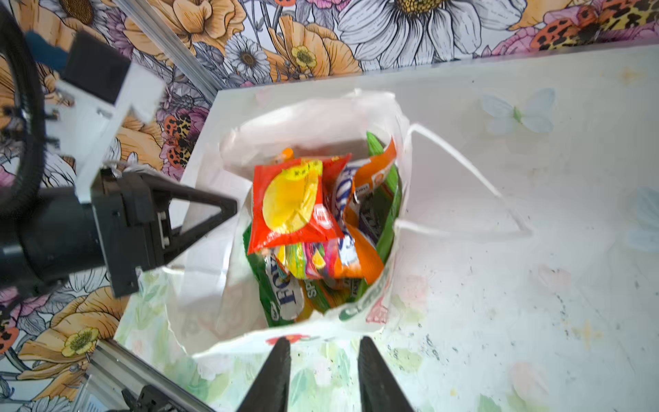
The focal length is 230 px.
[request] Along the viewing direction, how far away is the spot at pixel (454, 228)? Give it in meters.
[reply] about 0.370 meters
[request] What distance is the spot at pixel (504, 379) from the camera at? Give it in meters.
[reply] about 0.296 meters
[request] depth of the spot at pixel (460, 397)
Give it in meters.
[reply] about 0.305 meters
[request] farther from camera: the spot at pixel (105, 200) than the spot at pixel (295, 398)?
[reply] no
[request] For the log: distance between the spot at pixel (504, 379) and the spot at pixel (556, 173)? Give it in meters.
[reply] about 0.285 meters
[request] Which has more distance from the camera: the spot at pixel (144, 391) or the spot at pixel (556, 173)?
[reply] the spot at pixel (144, 391)
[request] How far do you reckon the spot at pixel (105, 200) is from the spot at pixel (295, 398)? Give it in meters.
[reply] about 0.382 meters
